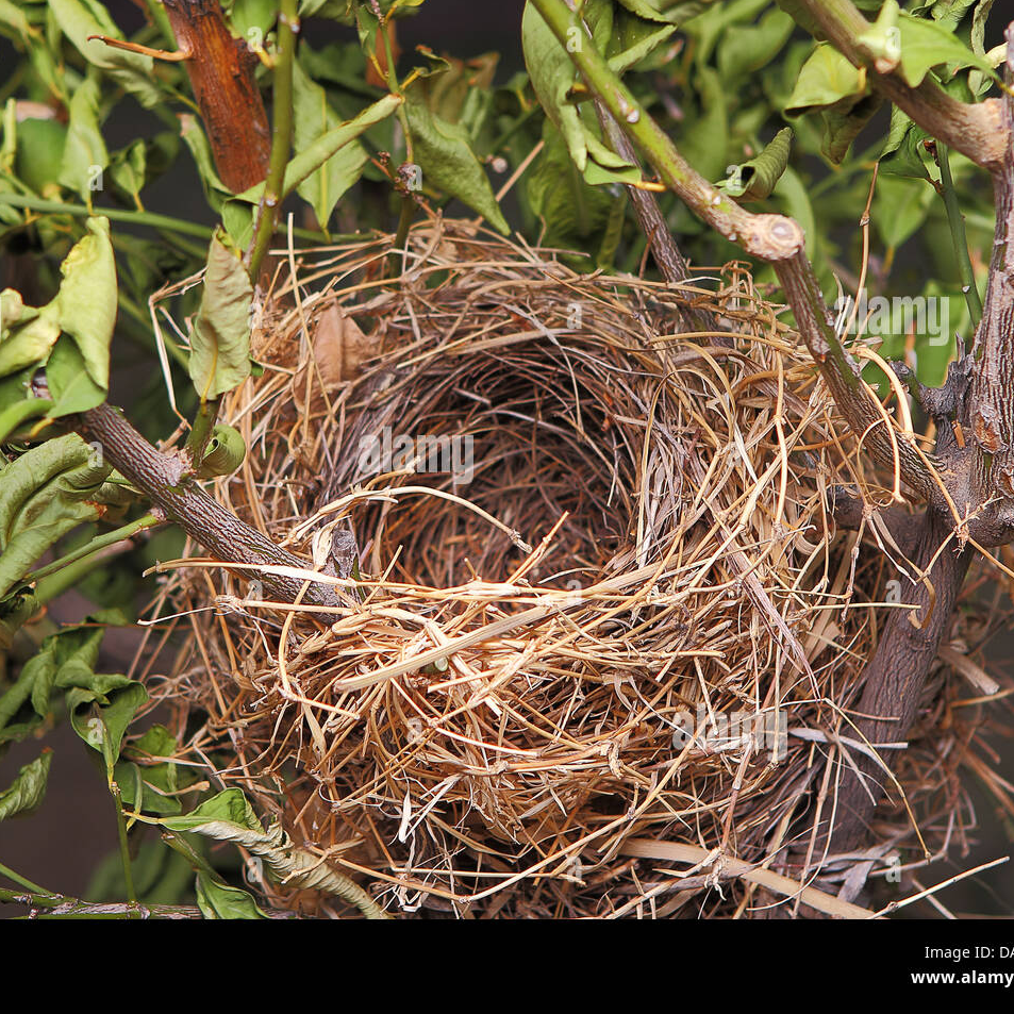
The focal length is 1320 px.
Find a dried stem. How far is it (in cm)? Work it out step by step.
Location: (199, 509)
Endpoints: (75, 415), (337, 617)
Span in the image = √((337 - 75)² + (617 - 415)²) = 331 px
Actual span ≈ 4.9 cm
Depth = focal length × actual span / span in the image = 1320 × 4.9 / 331 = 19.5 cm
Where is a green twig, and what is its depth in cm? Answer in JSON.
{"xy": [36, 204], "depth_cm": 23.9}
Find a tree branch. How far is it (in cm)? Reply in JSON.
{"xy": [975, 434], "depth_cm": 19.5}
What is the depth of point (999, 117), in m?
0.173
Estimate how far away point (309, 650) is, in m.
0.217
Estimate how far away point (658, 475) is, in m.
0.253
